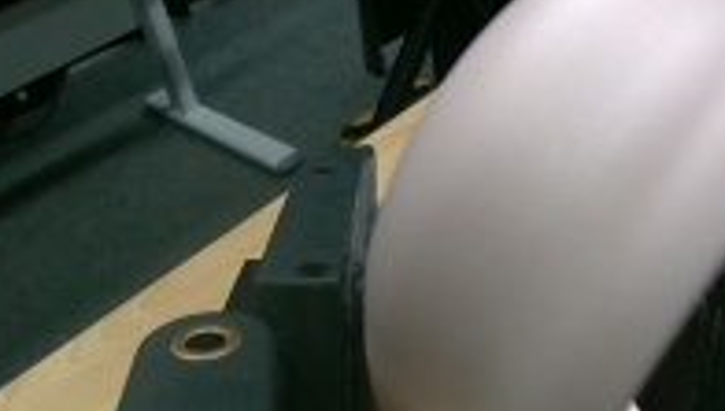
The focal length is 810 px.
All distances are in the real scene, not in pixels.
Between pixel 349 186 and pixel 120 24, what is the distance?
1788mm

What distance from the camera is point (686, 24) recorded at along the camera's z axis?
7.0 cm

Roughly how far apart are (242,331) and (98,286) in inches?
61.47

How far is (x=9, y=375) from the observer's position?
1.42m

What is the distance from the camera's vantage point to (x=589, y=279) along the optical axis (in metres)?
0.07

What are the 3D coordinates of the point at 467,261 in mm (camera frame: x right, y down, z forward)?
(10, 5, 75)

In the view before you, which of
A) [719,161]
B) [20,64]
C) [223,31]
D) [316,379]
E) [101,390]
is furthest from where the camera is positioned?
[223,31]

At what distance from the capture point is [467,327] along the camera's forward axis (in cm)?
7.5

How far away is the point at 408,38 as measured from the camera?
1.57 meters

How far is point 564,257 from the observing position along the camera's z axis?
6.9 centimetres

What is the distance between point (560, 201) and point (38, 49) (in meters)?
1.77

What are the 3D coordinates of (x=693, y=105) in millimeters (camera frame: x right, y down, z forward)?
(28, -9, 67)

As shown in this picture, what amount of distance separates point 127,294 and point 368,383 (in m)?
1.51

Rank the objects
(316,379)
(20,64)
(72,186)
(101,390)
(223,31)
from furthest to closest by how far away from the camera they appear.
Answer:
(223,31) > (72,186) > (20,64) > (101,390) > (316,379)

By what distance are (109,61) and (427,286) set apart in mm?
2361

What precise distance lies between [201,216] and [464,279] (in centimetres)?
163.1

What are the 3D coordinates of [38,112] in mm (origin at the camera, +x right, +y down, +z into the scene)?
(-805, -229, 2107)

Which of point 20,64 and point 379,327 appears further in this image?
point 20,64

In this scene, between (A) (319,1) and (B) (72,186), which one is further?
(A) (319,1)

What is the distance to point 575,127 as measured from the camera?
7.1cm

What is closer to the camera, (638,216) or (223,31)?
(638,216)

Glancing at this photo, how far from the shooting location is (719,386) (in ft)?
0.27

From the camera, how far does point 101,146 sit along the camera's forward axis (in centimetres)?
195.5
